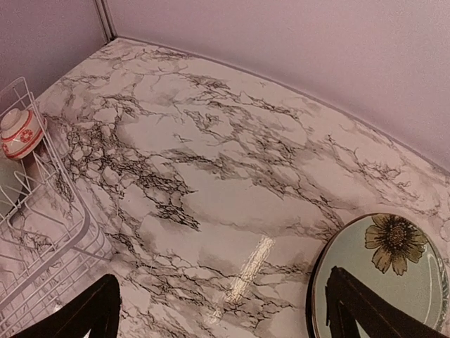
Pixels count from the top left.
The bowl located at column 22, row 134 is fixed in place. Closer to the camera or farther from it: which way does the rack located at column 72, row 244 have to go to reach it? farther
are my fingertips left of the bowl located at column 22, row 134? Answer yes or no. no
Quick one: left or right to line the gripper up with the rack located at column 72, row 244? left
